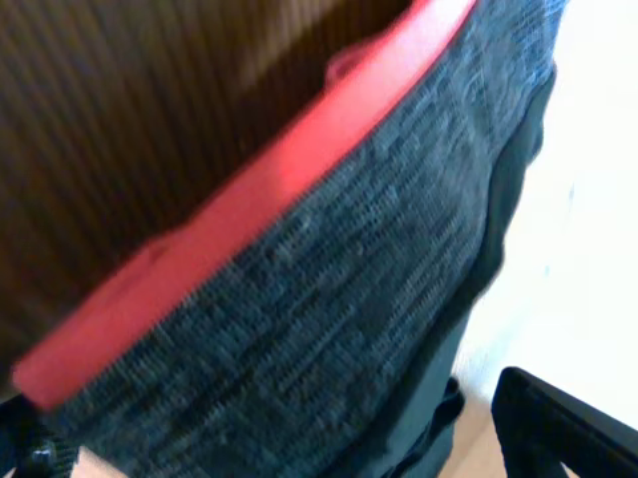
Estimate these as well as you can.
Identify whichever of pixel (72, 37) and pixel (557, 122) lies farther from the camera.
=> pixel (557, 122)
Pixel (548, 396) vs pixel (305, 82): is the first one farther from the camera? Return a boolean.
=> False
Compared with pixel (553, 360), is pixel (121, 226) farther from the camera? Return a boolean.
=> False
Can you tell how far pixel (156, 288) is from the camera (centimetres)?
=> 6.5
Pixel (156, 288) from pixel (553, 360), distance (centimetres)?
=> 82.2
